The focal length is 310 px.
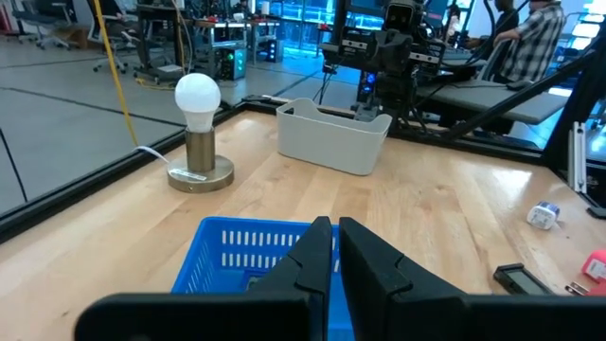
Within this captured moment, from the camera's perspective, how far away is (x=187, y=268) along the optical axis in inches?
9.24

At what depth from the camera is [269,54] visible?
5092mm

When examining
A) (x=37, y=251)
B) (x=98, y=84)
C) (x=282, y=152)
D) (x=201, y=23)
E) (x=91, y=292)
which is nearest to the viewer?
(x=91, y=292)

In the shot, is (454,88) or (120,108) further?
(120,108)

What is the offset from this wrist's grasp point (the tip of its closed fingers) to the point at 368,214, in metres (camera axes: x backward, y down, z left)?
(-0.321, 0.038, -0.079)

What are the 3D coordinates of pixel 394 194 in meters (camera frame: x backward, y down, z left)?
(-0.488, 0.034, -0.142)

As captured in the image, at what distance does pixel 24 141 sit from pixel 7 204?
906mm

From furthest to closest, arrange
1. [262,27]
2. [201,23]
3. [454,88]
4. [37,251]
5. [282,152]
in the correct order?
[262,27], [201,23], [454,88], [282,152], [37,251]

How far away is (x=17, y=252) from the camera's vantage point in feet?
0.984

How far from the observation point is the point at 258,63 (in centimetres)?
520.9

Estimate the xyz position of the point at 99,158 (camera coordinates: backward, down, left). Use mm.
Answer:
(-2142, -105, 1449)

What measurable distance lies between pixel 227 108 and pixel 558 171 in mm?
747

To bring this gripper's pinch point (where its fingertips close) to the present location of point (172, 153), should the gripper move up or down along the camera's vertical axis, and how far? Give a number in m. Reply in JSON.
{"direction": "up", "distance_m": 0.053}

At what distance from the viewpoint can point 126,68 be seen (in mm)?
4501

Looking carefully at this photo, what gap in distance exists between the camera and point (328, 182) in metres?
0.503

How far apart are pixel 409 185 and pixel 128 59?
549.2 centimetres

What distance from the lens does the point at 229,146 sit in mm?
584

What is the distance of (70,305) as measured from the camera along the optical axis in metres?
0.256

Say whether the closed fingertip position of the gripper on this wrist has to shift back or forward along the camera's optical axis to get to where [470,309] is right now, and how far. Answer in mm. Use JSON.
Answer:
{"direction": "back", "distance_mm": 74}

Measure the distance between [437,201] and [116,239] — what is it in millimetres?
444

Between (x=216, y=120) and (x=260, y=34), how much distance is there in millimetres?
4835

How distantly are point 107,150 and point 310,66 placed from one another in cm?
366.8

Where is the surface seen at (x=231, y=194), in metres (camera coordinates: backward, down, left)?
(-0.436, 0.030, 0.105)

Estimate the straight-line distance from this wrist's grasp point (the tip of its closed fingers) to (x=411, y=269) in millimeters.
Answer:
44

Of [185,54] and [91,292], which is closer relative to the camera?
[91,292]

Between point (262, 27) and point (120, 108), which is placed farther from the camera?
point (262, 27)

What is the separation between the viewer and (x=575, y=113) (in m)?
0.624
